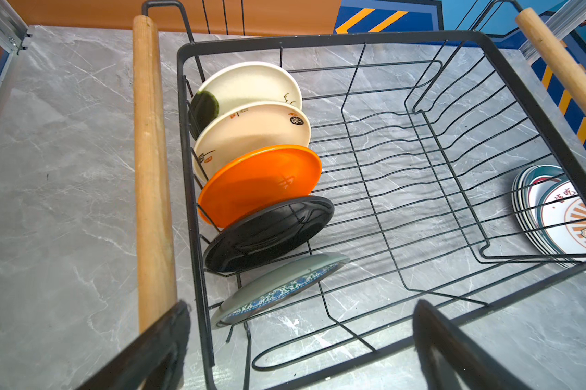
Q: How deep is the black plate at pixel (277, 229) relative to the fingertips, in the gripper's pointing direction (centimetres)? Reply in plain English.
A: The forward distance from the fingertips along the gripper's pointing direction to the black plate at pixel (277, 229) is 13.6 cm.
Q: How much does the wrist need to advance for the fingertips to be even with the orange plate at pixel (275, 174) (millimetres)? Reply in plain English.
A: Counting only the direction the gripper points, the orange plate at pixel (275, 174) is ahead of the jaw tips by 189 mm.
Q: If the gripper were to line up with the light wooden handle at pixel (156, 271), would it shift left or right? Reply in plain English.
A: The lateral correction needed for the light wooden handle at pixel (156, 271) is to the left.
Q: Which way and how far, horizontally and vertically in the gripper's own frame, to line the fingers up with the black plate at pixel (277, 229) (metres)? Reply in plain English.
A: The alignment correction needed for the black plate at pixel (277, 229) in the end effector's frame is 0.024 m left and 0.061 m down.
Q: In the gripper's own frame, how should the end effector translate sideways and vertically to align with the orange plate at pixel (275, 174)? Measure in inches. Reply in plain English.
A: The alignment correction needed for the orange plate at pixel (275, 174) in the end effector's frame is 1.2 in left and 1.1 in down.
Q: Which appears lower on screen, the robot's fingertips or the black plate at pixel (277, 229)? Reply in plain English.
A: In the photo, the robot's fingertips appear lower than the black plate at pixel (277, 229).
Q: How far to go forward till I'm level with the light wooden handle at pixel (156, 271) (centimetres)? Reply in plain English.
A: Ignoring sideways offset, the light wooden handle at pixel (156, 271) is ahead of the fingertips along the gripper's pointing direction by 3.2 cm.
